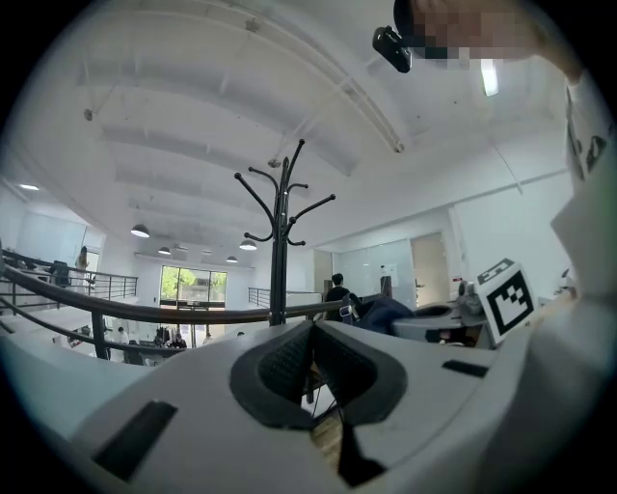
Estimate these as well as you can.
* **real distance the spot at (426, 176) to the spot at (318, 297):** 3.25 meters
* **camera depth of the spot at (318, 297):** 3.34 meters
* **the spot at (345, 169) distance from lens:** 2.89 meters
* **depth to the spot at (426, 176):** 1.85 meters
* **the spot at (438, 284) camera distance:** 2.91 meters
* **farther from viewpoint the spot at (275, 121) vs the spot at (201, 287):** the spot at (201, 287)
